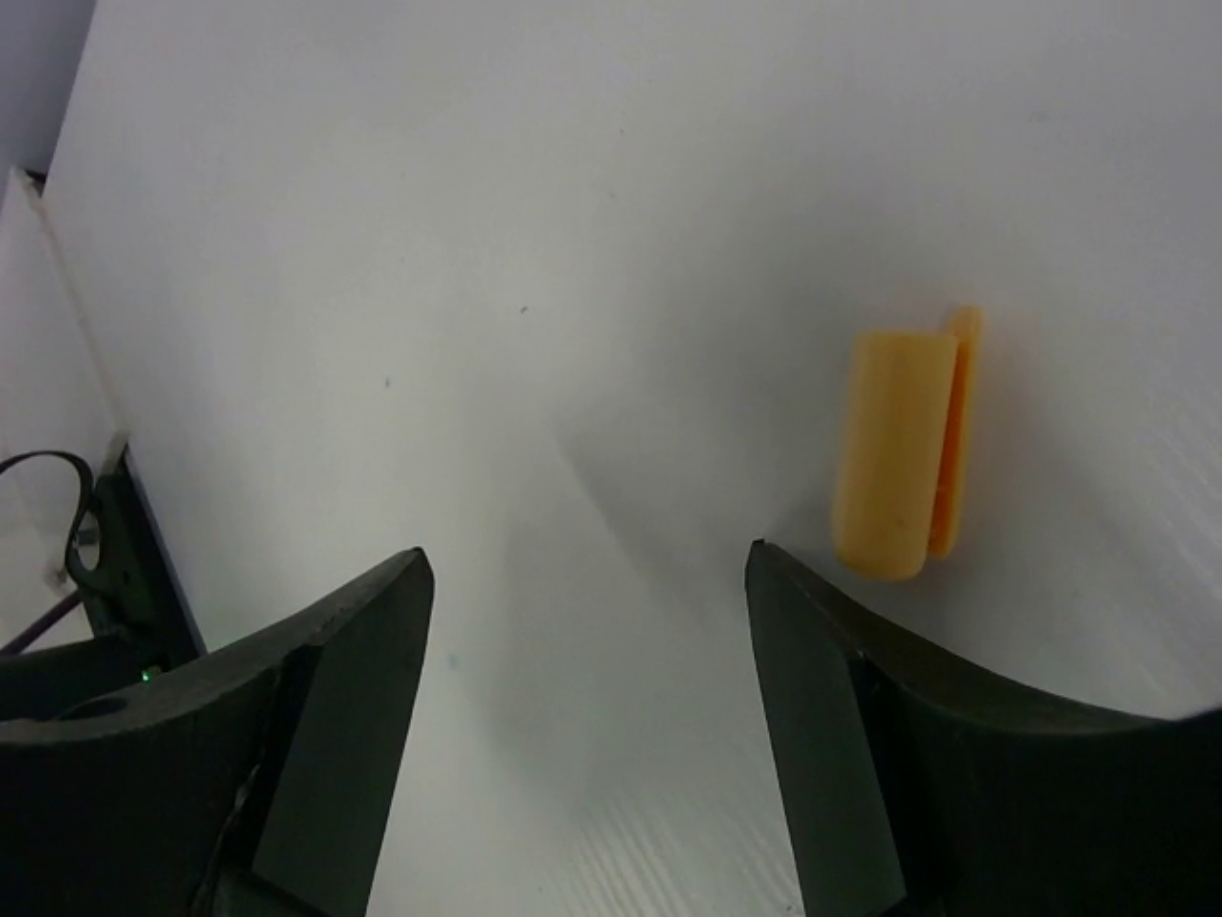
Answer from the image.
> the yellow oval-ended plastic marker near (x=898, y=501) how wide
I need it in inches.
0.7
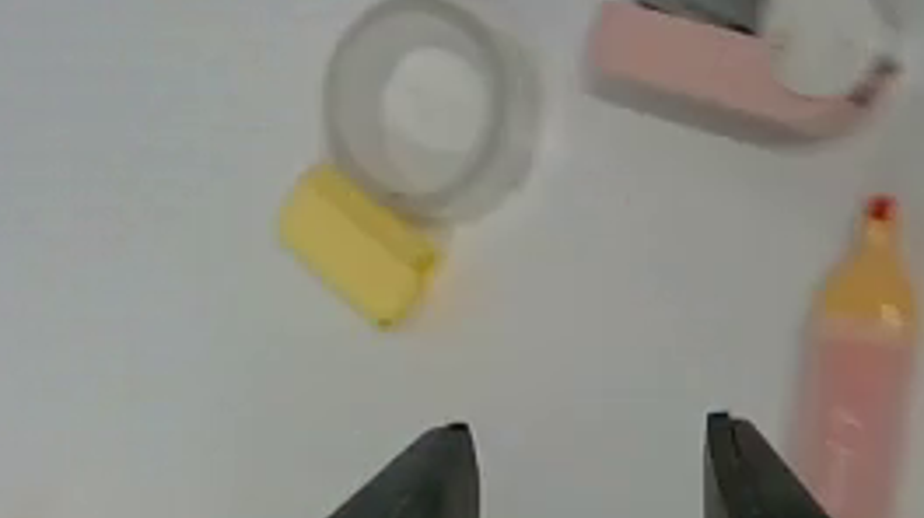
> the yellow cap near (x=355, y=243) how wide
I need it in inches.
0.9
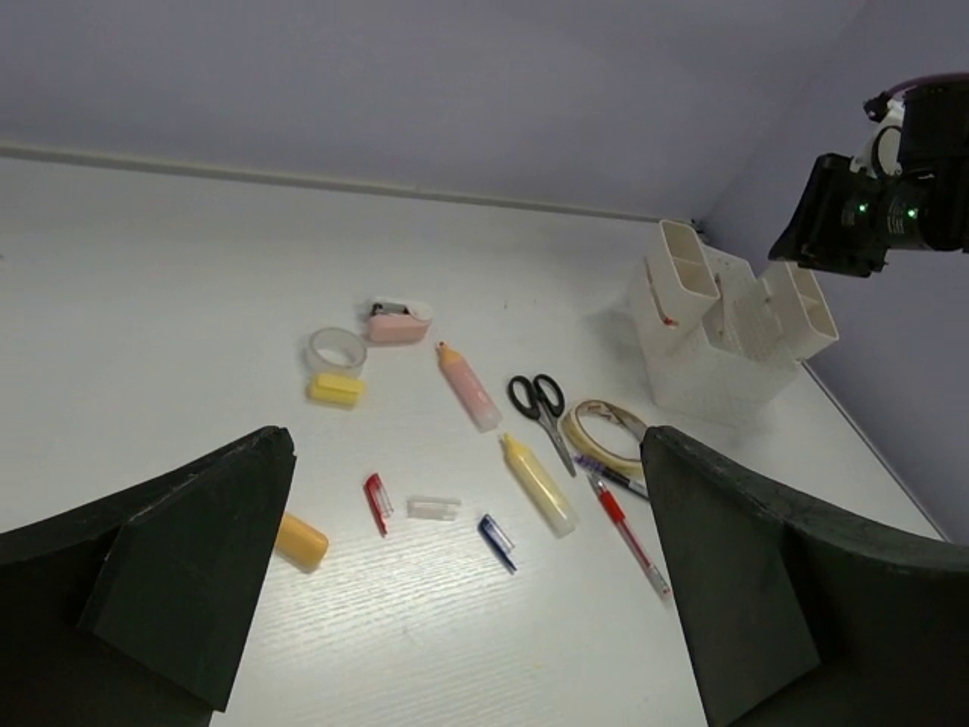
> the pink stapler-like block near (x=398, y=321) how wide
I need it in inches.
2.2
